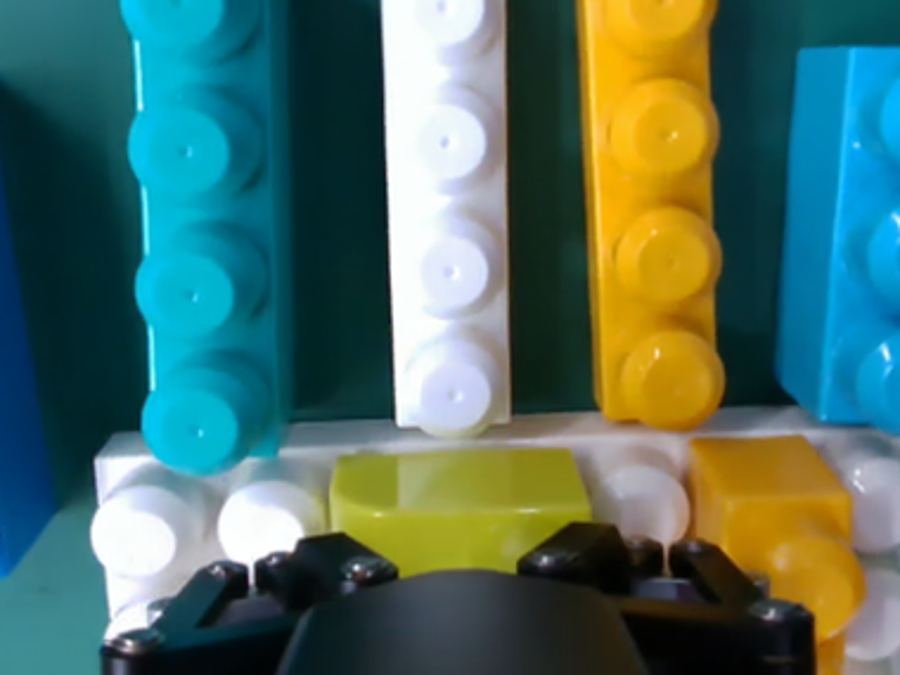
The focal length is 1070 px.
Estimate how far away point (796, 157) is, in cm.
29.5
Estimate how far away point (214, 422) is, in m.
0.24
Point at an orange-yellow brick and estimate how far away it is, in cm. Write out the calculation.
Location: (773, 500)
Opposite edges: (696, 440), (863, 585)
Span in pixels = √((863 - 696)² + (585 - 440)²) = 221 px
True span ≈ 5.6 cm
Depth = focal length × true span / span in pixels = 1070 × 5.6 / 221 = 27.1 cm
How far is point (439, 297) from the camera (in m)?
0.26
